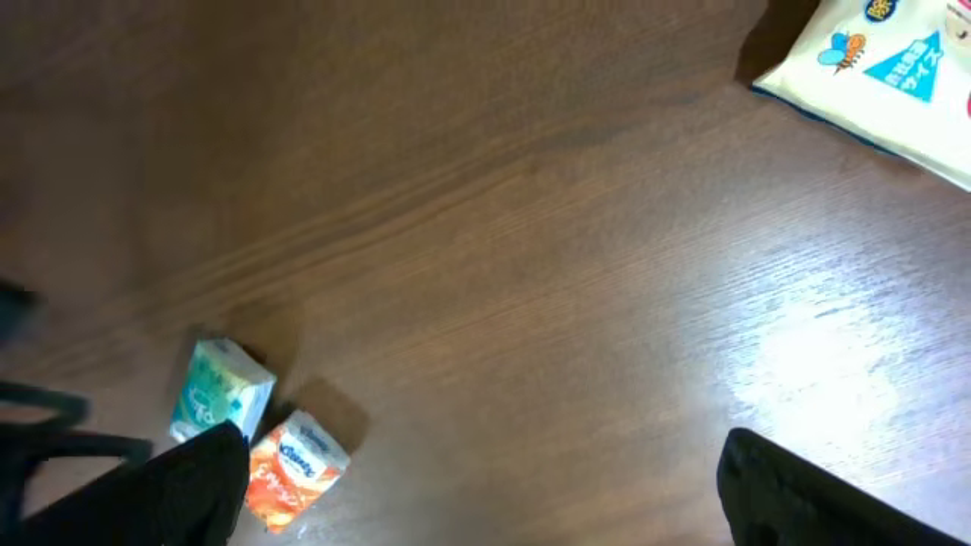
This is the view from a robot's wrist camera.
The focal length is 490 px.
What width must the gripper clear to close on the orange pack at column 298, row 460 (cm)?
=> Approx. 7.7 cm
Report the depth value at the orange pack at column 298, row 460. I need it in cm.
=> Approx. 33.4 cm
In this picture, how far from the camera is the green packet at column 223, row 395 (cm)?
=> Approx. 30.1 cm
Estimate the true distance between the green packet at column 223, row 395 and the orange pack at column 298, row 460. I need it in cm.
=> Approx. 7.0 cm
